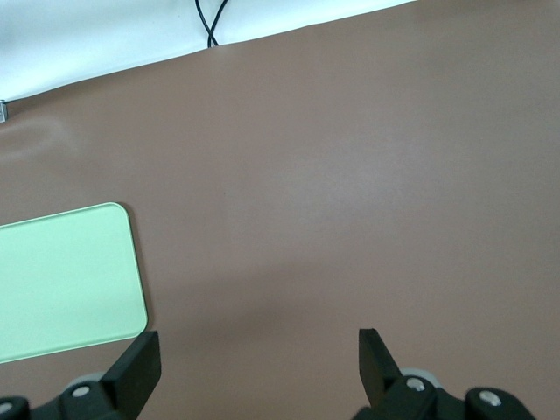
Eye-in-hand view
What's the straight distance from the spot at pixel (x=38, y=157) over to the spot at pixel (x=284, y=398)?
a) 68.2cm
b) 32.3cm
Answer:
a
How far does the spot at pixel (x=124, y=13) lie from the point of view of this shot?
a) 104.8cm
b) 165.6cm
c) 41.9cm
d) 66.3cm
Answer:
d
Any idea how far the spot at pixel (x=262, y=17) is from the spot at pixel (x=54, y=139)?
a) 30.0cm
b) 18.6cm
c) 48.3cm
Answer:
c
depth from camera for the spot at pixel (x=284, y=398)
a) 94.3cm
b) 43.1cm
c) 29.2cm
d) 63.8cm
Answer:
d
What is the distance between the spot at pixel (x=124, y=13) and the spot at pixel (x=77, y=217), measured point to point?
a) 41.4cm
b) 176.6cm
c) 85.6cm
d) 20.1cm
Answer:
a
